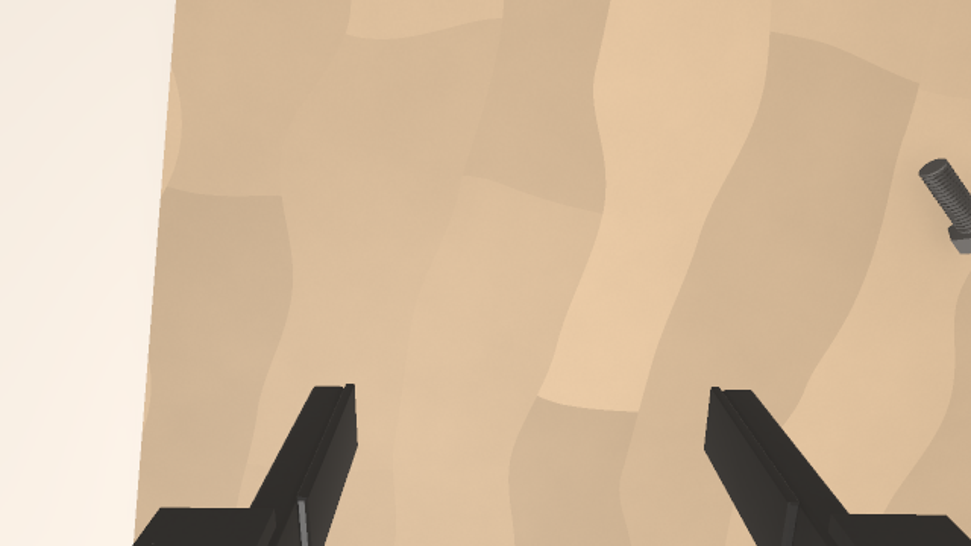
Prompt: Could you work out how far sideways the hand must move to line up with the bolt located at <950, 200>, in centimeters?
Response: 12.2 centimeters to the right

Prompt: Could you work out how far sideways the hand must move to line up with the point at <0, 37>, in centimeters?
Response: 14.3 centimeters to the left

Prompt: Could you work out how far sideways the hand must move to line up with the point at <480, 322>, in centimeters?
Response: 1.2 centimeters to the left

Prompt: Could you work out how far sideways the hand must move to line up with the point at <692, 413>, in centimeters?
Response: 5.7 centimeters to the right

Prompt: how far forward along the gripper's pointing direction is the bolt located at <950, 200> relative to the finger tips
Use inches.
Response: approx. 2.4 inches

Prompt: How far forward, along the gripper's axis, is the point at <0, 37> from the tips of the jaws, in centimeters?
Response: approx. 6.5 centimeters

